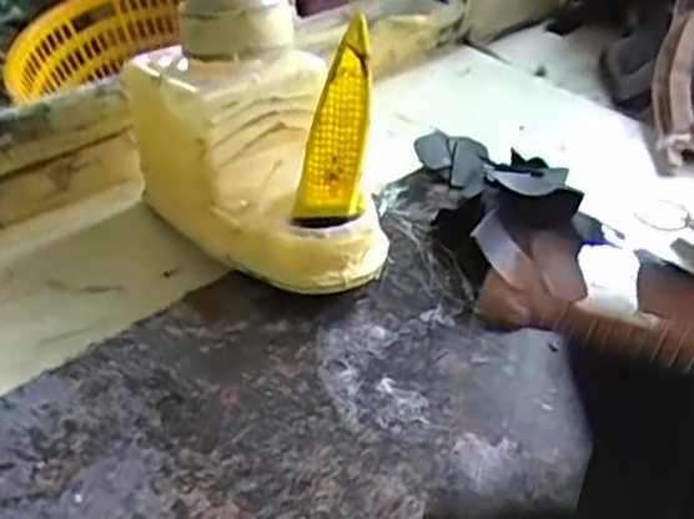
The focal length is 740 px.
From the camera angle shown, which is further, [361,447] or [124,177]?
[124,177]

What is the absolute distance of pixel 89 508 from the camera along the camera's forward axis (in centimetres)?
33.4

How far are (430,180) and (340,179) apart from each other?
11.5 cm

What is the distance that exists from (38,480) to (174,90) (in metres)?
0.228

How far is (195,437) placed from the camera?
36.6 cm

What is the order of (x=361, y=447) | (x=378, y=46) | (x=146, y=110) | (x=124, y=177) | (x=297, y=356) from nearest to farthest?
(x=361, y=447) → (x=297, y=356) → (x=146, y=110) → (x=124, y=177) → (x=378, y=46)

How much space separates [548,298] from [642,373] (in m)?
0.159

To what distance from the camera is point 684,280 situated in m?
0.473

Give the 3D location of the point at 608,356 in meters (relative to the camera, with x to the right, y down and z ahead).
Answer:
(0.097, 0.036, 0.276)

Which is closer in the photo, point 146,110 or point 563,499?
point 563,499

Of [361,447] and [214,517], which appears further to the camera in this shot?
[361,447]

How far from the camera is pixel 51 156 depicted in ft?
1.715

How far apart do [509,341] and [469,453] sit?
0.080m

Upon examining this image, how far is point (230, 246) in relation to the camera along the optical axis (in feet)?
1.481

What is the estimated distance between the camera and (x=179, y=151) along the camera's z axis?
464 millimetres

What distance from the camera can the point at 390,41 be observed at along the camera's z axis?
74.7 cm

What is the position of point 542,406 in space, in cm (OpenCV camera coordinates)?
(10.3, 7.7, 39.2)

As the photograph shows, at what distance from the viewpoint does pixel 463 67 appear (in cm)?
76.1

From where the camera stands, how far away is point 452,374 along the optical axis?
15.94 inches

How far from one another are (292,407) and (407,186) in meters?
0.204

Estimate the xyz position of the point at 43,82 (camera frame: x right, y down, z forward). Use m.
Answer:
(-0.532, -0.309, 1.301)

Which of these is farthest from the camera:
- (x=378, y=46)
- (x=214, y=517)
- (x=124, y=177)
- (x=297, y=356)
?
(x=378, y=46)

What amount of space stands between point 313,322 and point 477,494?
0.137m
